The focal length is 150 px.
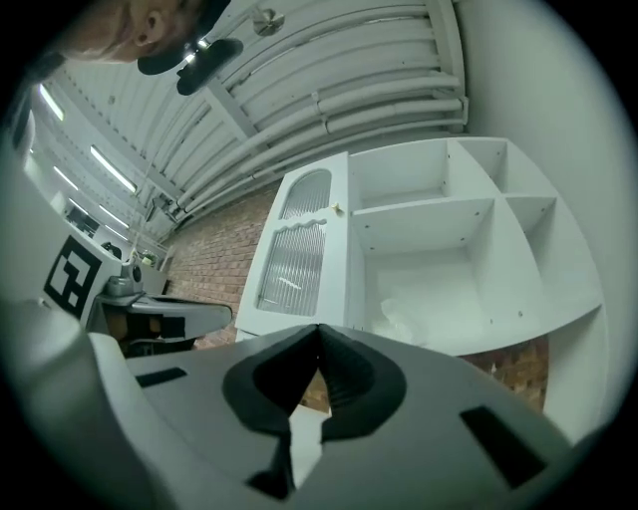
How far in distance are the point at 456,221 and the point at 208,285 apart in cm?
146.4

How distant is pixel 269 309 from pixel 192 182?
2.662 m

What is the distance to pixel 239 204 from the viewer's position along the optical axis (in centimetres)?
146.5

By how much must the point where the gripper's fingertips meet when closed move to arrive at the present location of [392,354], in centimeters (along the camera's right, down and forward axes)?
(4.2, -0.5, -4.8)

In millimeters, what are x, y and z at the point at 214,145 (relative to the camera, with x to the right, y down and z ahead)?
(-1213, -1252, 1332)

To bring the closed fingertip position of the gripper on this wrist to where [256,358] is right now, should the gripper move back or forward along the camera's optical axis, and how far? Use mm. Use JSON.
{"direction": "back", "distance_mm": 48}

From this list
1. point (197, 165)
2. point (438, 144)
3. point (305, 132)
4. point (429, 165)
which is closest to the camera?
point (438, 144)

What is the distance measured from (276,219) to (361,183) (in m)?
0.403

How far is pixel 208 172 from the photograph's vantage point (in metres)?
1.257

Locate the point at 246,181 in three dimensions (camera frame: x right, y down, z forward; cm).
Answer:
(-72.3, -71.6, 135.1)

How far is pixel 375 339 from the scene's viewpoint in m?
0.078

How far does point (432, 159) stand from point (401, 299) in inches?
21.22

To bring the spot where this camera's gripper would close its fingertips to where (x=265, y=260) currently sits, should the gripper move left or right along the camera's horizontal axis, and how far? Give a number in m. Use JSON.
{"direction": "left", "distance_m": 0.143}

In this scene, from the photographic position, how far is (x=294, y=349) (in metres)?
0.077

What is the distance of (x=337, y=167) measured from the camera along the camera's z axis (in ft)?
1.572

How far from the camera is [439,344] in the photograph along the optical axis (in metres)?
0.333

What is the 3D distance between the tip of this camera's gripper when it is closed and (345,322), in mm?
168

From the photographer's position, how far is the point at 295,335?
0.089 metres

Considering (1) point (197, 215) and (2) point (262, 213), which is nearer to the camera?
(2) point (262, 213)

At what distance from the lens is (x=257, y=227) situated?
3.555 feet

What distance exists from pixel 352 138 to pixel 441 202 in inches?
37.93

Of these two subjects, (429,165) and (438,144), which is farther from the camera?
(429,165)

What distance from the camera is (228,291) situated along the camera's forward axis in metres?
0.887

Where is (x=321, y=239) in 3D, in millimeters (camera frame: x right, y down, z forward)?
(7, -32, 367)

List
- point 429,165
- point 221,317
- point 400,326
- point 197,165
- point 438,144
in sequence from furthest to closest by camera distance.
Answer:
point 197,165
point 429,165
point 438,144
point 400,326
point 221,317

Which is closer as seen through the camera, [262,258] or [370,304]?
[262,258]

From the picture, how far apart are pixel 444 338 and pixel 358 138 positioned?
123.6 cm
